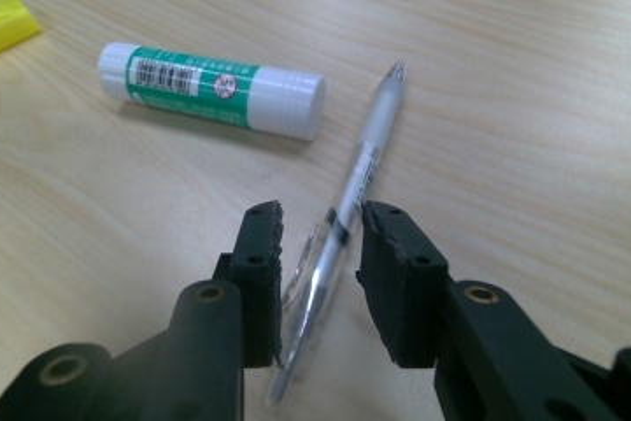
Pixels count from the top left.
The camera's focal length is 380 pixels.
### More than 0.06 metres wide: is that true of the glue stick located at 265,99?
no

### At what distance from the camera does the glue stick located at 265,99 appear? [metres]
Looks like 0.145 metres.

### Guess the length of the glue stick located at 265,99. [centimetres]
It's about 9.7 centimetres long.

